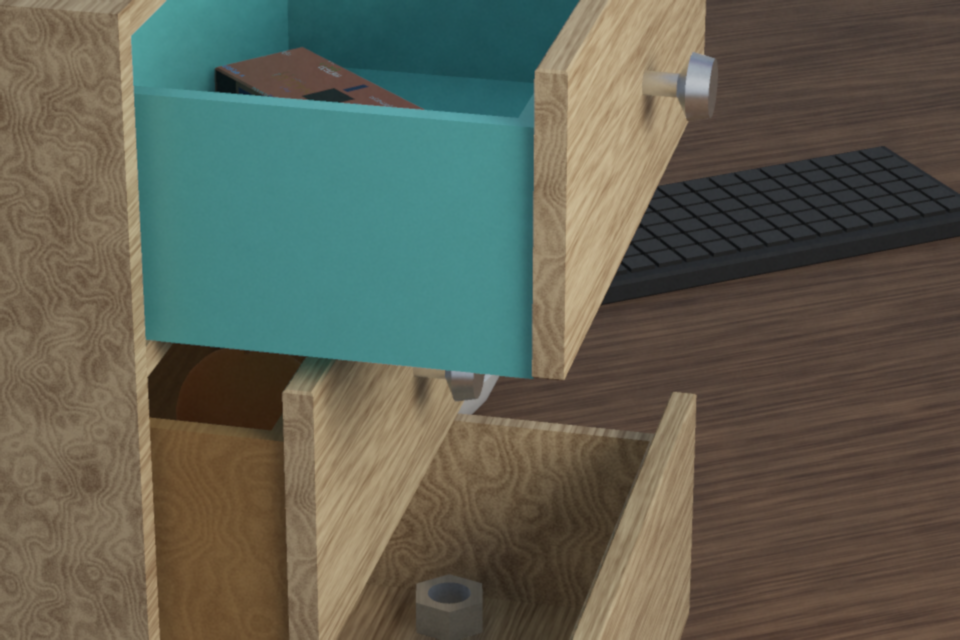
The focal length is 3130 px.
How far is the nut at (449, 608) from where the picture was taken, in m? 1.51 m
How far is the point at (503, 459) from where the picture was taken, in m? 1.51 m
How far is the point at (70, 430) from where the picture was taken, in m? 1.19 m
